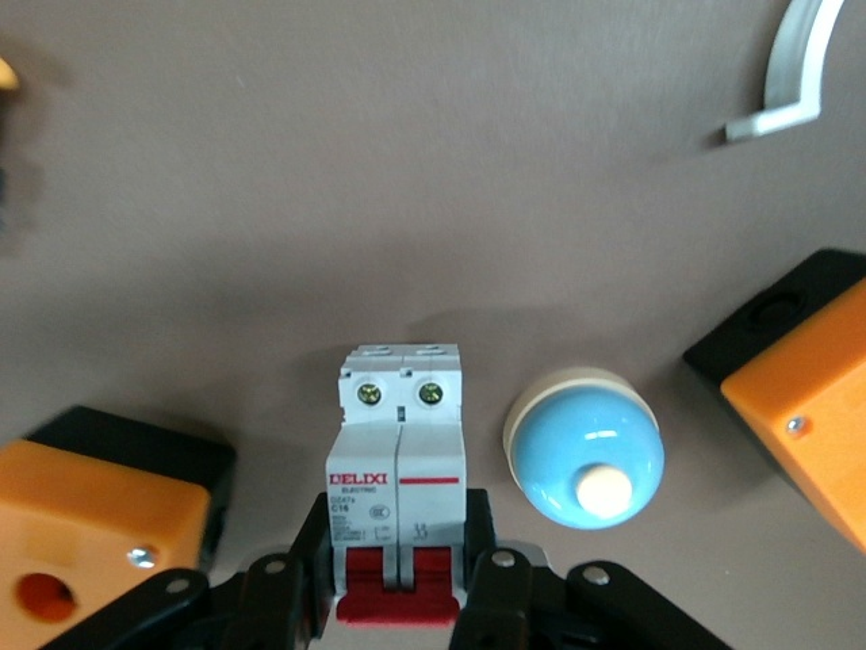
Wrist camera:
In a horizontally flipped copy of this photo, is the blue dome to the right or left of the breaker?
Left.

Would pulling the blue dome toward the breaker mean dragging it to the right in the image?
No.

